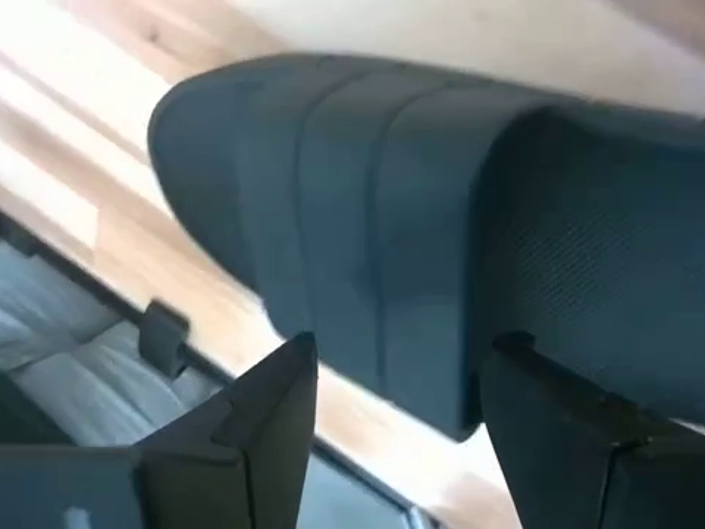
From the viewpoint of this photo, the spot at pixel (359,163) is 97 mm away.
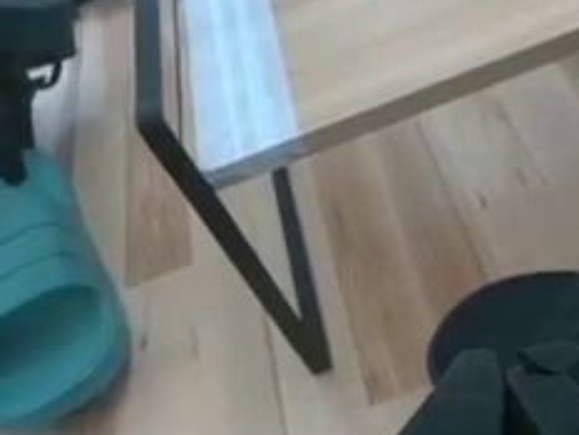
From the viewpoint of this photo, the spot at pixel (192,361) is 464 mm away.
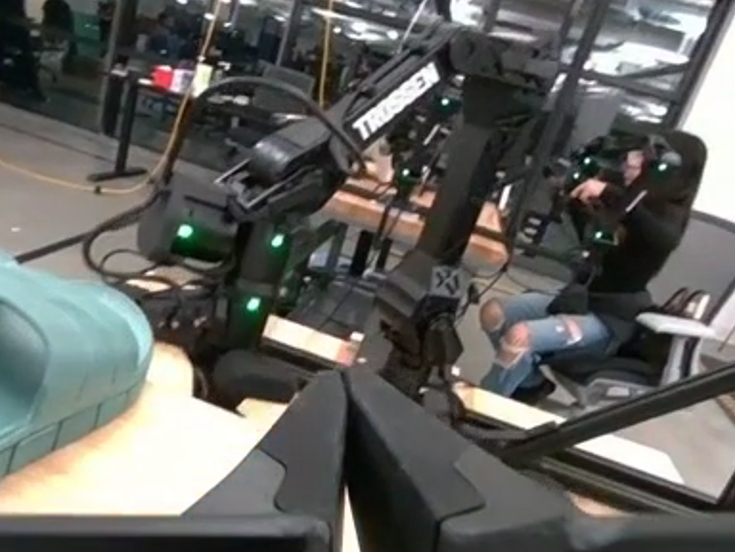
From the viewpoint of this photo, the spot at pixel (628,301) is 2426 mm away.
